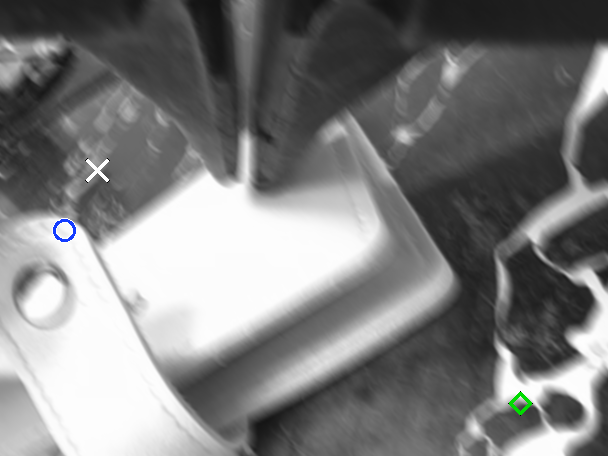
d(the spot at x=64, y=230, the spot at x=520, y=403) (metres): 0.069
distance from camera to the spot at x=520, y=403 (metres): 0.096
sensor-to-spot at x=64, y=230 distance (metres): 0.111
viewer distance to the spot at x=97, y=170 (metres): 0.294
